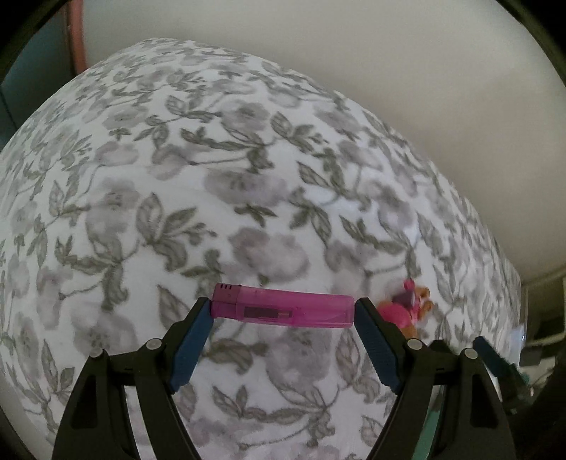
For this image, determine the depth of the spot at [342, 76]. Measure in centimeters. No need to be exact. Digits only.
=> 31
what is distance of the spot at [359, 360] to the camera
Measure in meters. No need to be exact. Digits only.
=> 0.17
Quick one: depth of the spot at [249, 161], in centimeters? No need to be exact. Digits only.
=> 21
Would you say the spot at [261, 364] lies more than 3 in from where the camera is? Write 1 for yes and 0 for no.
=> 1
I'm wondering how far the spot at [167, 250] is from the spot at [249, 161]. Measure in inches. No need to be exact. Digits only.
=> 5
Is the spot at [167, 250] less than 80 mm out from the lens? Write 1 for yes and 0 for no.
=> 0
